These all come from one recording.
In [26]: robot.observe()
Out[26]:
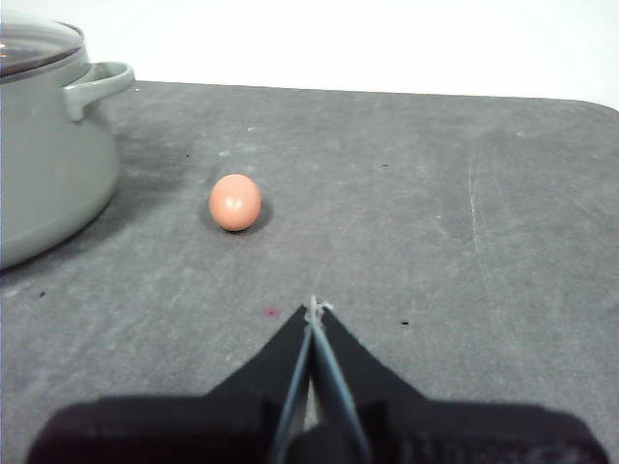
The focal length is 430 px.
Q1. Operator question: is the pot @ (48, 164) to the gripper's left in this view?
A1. yes

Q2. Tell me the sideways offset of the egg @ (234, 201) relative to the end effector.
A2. left: 6.6 cm

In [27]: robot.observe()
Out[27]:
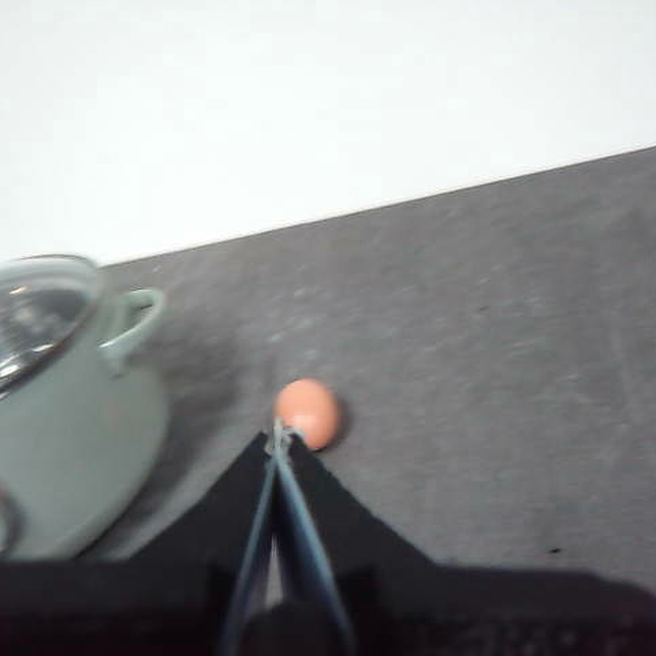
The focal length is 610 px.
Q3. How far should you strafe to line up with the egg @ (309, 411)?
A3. right: 1.8 cm

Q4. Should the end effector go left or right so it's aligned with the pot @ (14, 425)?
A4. left

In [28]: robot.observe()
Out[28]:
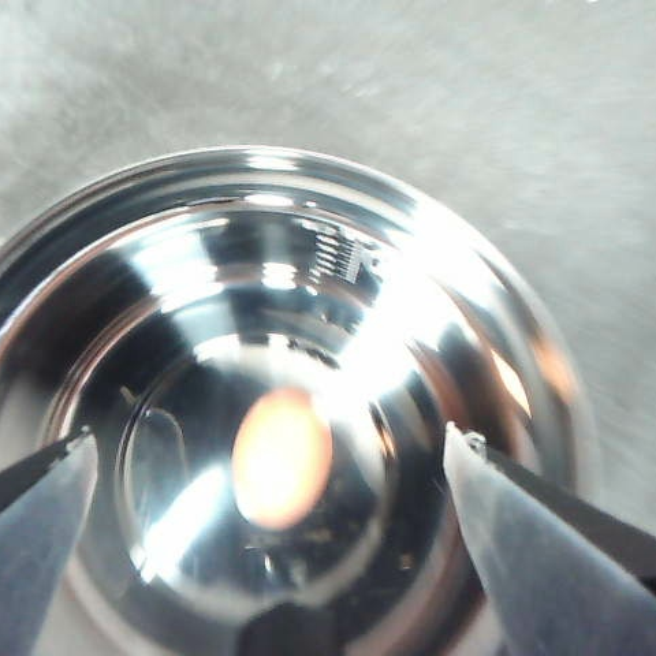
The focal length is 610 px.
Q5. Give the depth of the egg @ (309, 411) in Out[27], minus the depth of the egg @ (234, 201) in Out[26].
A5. 6.0 cm

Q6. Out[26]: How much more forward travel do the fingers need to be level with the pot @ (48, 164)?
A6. 17.6 cm

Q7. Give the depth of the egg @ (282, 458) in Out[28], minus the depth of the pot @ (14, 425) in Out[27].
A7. -6.2 cm

